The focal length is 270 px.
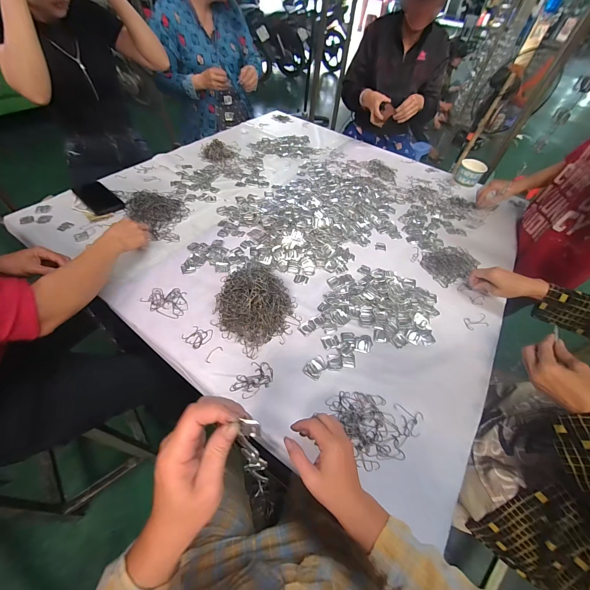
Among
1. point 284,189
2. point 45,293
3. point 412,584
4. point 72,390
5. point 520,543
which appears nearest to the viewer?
point 412,584

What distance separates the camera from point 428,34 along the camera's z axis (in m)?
1.11

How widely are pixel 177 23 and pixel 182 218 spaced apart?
0.88 metres

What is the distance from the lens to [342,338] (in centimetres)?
59.5

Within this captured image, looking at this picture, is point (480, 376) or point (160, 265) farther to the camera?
point (160, 265)

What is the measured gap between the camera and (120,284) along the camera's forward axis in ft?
2.08

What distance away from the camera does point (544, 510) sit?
45.9 cm

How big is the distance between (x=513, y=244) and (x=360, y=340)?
673mm

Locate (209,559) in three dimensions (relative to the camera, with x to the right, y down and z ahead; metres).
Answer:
(-0.138, 0.426, 0.447)

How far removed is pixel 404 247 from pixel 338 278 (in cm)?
25.6

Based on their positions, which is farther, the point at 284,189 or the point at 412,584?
the point at 284,189

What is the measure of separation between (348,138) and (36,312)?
52.26 inches

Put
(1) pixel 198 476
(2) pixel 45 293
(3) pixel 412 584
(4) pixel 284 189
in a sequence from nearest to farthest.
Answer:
1. (1) pixel 198 476
2. (3) pixel 412 584
3. (2) pixel 45 293
4. (4) pixel 284 189

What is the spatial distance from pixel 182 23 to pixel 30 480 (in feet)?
5.61

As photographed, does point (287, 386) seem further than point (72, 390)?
No

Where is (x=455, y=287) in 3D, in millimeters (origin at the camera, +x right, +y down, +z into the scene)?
(426, -21, 718)

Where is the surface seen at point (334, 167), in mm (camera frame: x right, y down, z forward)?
(159, -508, 1076)

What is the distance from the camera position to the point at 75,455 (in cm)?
108.2

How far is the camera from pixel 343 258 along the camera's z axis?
745 mm

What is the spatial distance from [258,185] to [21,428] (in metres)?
0.85

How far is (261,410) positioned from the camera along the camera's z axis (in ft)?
1.62

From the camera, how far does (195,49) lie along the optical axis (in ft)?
3.71

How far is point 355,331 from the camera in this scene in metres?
0.61
